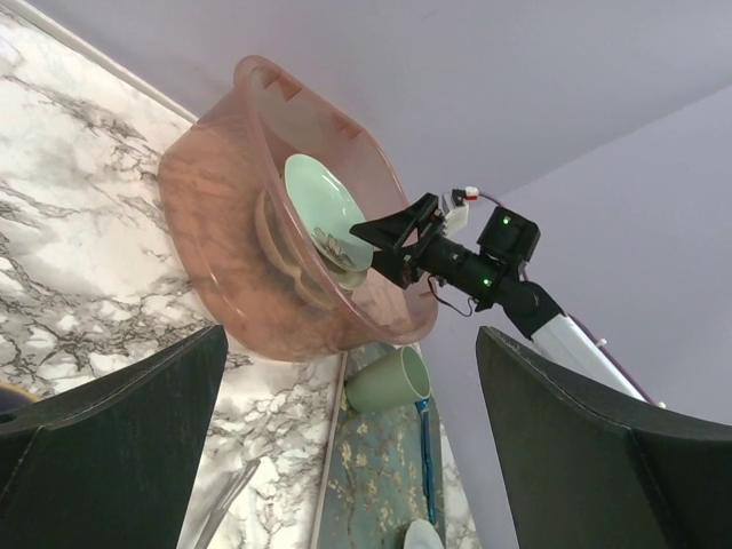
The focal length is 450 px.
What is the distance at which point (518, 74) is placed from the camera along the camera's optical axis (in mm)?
698

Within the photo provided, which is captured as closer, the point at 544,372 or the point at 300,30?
the point at 544,372

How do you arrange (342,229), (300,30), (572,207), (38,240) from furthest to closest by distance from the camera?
(572,207), (342,229), (300,30), (38,240)

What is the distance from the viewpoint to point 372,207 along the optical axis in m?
0.77

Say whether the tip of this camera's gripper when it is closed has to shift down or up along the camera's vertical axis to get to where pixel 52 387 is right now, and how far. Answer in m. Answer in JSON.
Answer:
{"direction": "down", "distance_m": 0.057}

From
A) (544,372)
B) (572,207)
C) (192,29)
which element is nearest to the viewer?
(544,372)

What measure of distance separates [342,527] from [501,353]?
48.2cm

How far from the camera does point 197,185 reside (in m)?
0.44

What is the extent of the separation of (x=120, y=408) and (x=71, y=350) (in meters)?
0.31

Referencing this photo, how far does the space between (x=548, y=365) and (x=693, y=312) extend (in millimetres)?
893

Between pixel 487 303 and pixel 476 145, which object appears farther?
pixel 476 145

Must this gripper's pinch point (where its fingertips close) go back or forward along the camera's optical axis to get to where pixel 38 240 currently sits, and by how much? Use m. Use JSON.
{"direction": "forward", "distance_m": 0.198}

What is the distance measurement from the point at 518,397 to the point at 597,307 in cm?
89.1

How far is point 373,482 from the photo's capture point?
2.007 ft

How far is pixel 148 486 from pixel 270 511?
394 millimetres

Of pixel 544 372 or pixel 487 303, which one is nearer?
pixel 544 372

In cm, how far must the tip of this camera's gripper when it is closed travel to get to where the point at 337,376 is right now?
51.8

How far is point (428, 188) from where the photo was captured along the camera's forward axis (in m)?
0.93

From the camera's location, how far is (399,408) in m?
0.78

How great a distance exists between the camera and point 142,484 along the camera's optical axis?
96 mm

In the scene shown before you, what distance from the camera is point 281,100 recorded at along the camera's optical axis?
53.2 cm

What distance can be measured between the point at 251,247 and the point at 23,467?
411 millimetres

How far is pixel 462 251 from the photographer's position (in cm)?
61.4

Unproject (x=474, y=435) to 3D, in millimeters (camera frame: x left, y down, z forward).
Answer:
(-220, 325, 934)

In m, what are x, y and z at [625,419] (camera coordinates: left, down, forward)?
(-0.041, 0.023, 0.072)

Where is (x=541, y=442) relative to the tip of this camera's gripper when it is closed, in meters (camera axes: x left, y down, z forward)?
(-0.043, 0.016, -0.055)

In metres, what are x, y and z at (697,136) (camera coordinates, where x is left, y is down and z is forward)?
(-0.644, -0.281, 0.869)
